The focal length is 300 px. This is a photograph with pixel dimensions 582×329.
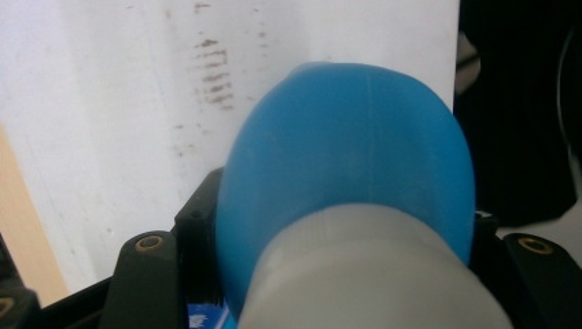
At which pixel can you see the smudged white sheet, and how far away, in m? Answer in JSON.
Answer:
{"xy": [103, 103], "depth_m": 0.327}

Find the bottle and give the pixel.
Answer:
(350, 185)

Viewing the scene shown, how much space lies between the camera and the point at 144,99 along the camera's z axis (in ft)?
1.055

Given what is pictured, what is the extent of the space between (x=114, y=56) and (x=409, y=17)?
0.299 metres

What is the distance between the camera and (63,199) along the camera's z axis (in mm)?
372

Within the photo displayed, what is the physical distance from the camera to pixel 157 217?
1.205 ft

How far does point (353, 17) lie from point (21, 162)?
41.9cm

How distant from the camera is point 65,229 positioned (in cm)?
38.6

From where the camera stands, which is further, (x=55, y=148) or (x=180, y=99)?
(x=55, y=148)

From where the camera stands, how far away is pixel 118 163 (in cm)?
34.9

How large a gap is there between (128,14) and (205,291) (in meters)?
0.311

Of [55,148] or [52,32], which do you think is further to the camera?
[55,148]

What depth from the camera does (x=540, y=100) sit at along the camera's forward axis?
0.348 m

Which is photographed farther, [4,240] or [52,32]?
[4,240]

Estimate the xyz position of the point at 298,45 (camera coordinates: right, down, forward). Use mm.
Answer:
(7, -117, 293)

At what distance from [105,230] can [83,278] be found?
9.3 cm

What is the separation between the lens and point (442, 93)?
29.6cm

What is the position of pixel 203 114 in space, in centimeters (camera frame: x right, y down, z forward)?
(-9.4, -5.5, 32.2)

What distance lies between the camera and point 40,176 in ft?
1.193
